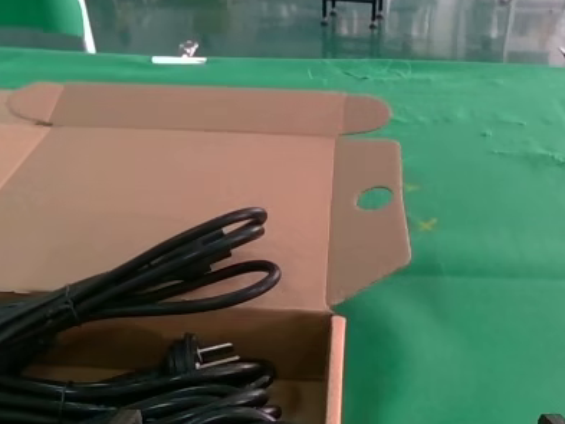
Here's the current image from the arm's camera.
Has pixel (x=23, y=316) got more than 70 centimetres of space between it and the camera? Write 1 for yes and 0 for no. 0
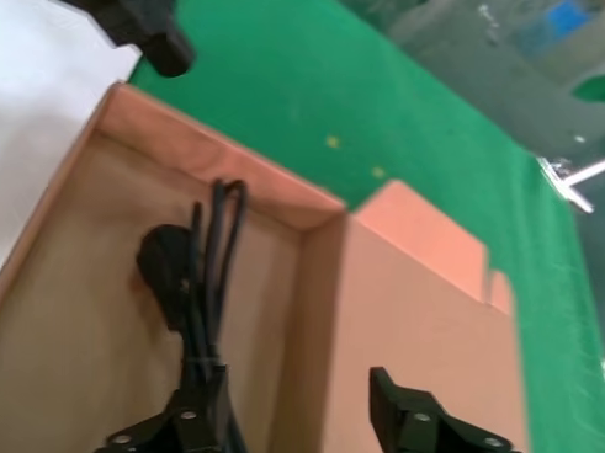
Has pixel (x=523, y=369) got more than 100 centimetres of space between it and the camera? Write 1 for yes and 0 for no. 0
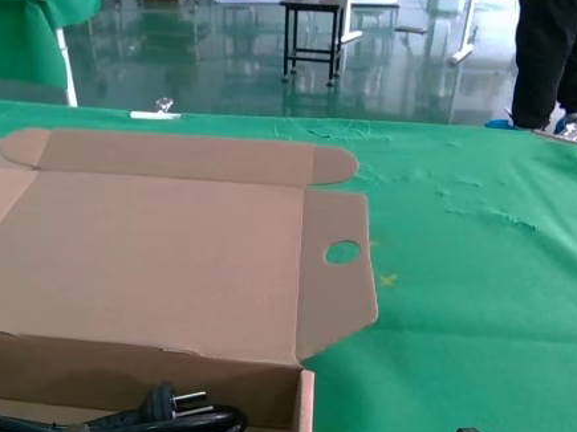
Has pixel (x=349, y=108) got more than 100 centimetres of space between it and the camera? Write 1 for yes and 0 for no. 1
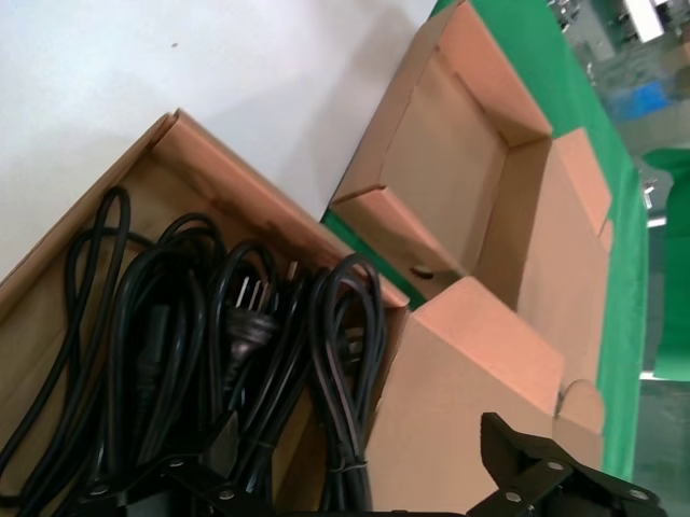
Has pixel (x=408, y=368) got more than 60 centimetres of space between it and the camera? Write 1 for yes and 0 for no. 0
